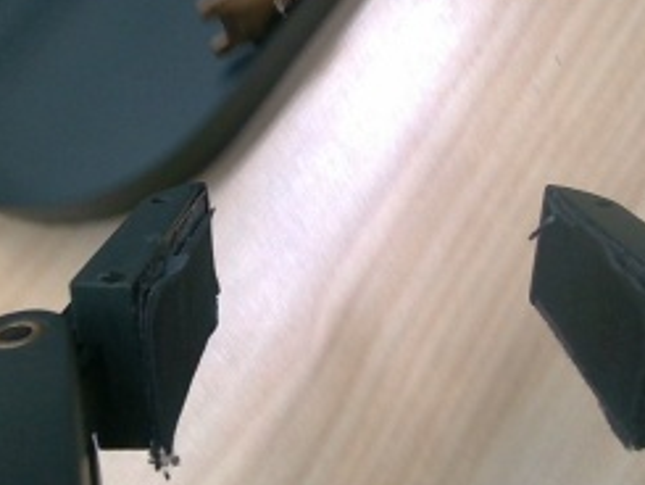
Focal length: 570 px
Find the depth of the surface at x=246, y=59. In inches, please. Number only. 8.4
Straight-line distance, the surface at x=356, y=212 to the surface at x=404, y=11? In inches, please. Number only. 3.1
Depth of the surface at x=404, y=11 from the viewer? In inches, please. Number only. 8.3
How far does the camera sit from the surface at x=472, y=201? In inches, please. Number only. 7.8
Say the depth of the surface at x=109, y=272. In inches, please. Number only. 3.1
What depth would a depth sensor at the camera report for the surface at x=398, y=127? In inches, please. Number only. 8.0
